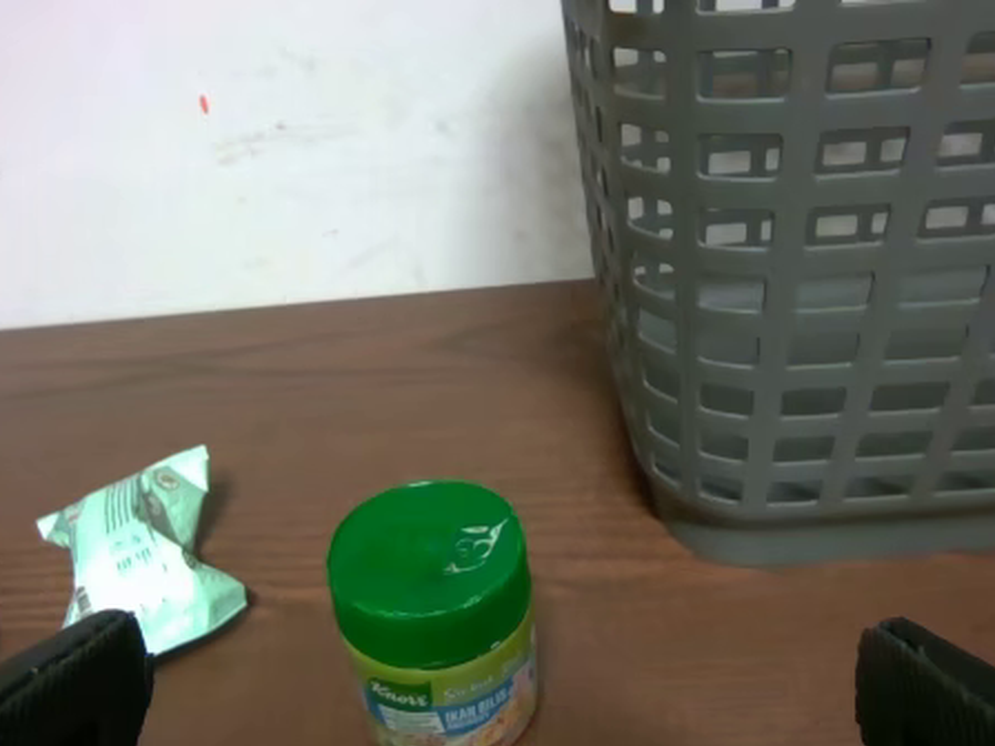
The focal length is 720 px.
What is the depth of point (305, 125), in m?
0.553
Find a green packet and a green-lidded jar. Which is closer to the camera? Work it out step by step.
Green packet: at (127, 529), depth ≈ 30.8 cm
Green-lidded jar: at (427, 567), depth ≈ 22.7 cm
Depths: 22.7 < 30.8
Closer: green-lidded jar
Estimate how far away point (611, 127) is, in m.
0.238
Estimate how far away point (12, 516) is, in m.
0.399
